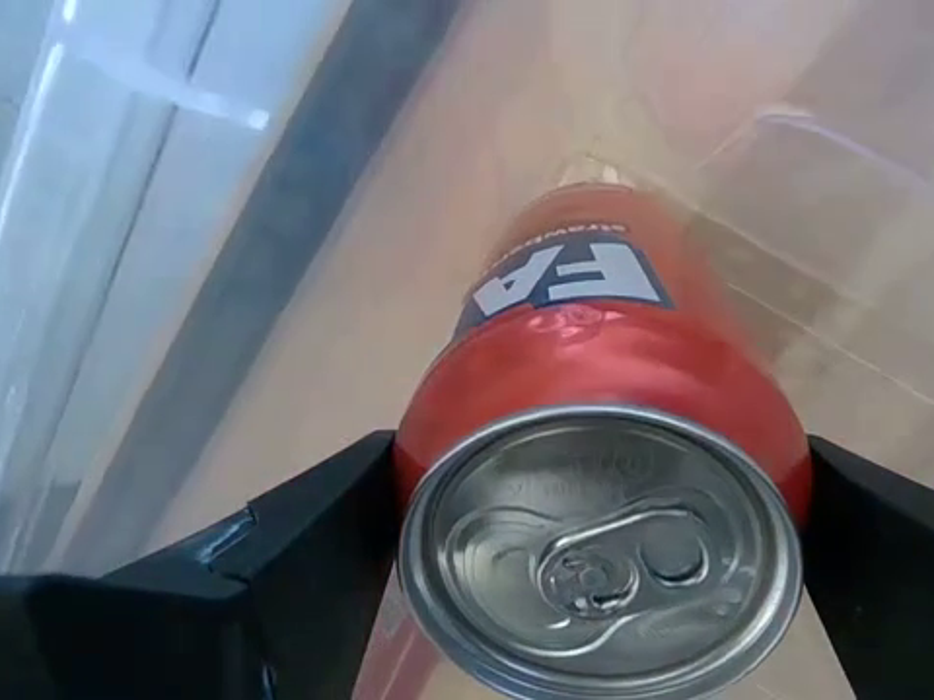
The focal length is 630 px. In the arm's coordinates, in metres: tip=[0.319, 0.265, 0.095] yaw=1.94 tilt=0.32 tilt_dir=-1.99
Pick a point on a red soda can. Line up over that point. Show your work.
Red soda can: pixel (606, 389)
Going straight down, the gripper lands at: (571, 466)
Gap right in the picture ~ 0.008 m
Gap up in the picture ~ 0.018 m
Picture right, in the arm's axes = (cos(yaw), sin(yaw)) = (cos(1.94), sin(1.94)) = (-0.361, 0.933)
Picture up, in the arm's axes = (-sin(yaw), cos(yaw)) = (-0.933, -0.361)
Move = gap right * picture right + gap up * picture up = 0.008 * (-0.361, 0.933) + 0.018 * (-0.933, -0.361) = (-0.020, 0.001) m
Target = tip + move = (0.319, 0.265) + (-0.020, 0.001) = (0.299, 0.266) m
Length of the move = sqrt((-0.020)**2 + 0.001**2) = 0.02002 m
Lined up to begin with (within 0.02 m)? 0.02002 >= 0.02, so no
